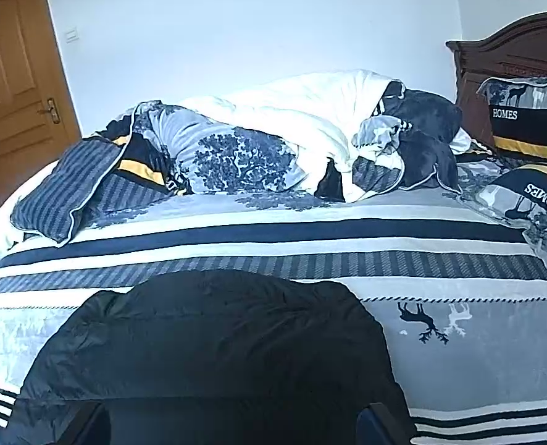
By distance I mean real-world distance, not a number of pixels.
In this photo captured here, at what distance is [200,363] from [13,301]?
0.645 meters

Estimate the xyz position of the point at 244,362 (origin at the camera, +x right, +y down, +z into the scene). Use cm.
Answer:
(-3.2, 15.8, 41.0)

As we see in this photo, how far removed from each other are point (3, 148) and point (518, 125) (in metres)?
2.834

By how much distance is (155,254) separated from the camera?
864 mm

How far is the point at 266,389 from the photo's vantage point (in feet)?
1.270

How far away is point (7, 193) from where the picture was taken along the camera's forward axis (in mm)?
2249

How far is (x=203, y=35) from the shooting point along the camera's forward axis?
1927mm

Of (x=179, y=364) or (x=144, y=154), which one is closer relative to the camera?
(x=179, y=364)

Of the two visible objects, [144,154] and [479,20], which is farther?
[479,20]

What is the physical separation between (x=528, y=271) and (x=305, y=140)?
2.260ft

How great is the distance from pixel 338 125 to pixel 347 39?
112.4cm

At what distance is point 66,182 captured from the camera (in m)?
1.101

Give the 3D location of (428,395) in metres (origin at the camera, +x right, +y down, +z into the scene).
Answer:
(0.211, 0.215, 0.434)

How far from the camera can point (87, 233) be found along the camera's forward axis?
1061 mm

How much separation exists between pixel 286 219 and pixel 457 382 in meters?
0.595

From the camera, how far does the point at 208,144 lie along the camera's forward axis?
114.9 cm

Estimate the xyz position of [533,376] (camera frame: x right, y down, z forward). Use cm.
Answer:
(39.4, 19.6, 43.1)

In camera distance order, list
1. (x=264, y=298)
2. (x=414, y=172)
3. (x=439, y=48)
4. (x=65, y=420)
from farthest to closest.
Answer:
(x=439, y=48) > (x=414, y=172) > (x=264, y=298) > (x=65, y=420)

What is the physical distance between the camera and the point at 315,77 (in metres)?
1.322

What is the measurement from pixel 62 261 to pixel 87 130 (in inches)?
59.15

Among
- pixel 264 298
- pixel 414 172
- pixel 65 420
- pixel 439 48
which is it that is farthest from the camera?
pixel 439 48

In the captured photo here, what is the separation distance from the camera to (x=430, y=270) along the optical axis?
696mm

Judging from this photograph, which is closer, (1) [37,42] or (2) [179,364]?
(2) [179,364]
